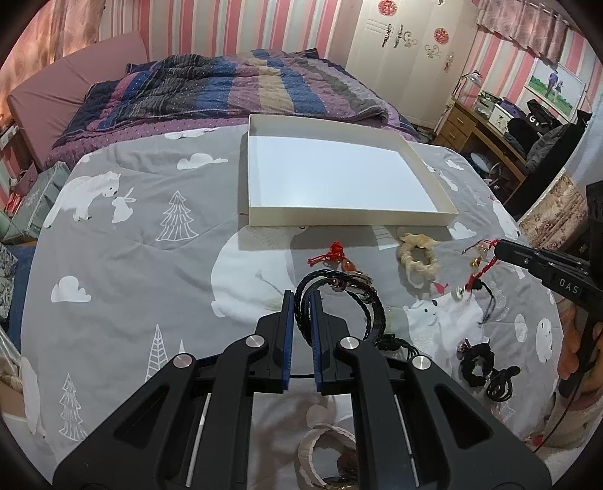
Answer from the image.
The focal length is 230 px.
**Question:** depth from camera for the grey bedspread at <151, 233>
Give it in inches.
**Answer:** 9.3

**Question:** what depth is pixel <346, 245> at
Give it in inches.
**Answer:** 10.9

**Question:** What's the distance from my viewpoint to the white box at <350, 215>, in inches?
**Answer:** 10.8

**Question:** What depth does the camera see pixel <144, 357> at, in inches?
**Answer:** 6.3

